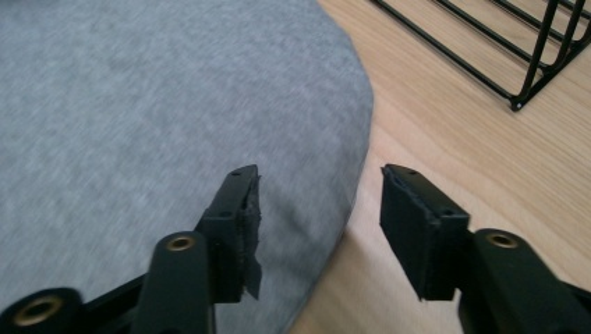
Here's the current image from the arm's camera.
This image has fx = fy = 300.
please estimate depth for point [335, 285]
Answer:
114 millimeters
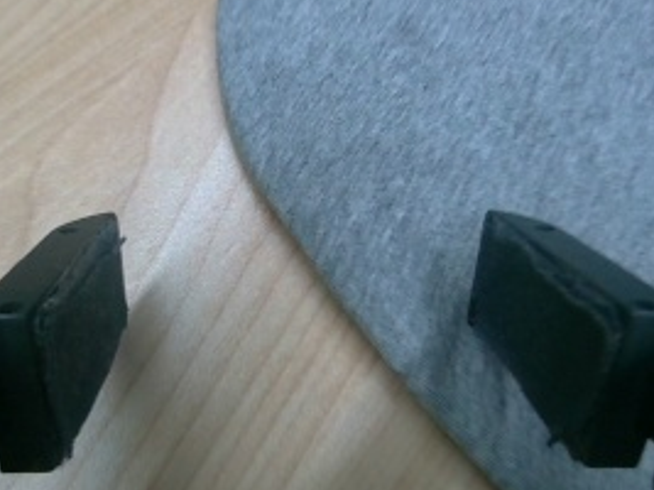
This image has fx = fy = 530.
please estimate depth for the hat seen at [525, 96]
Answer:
133 millimeters
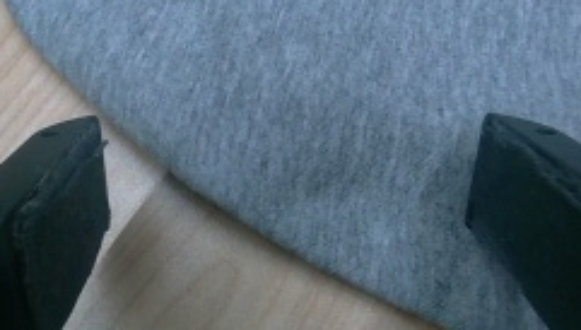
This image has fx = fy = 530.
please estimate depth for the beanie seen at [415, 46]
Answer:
110 millimeters
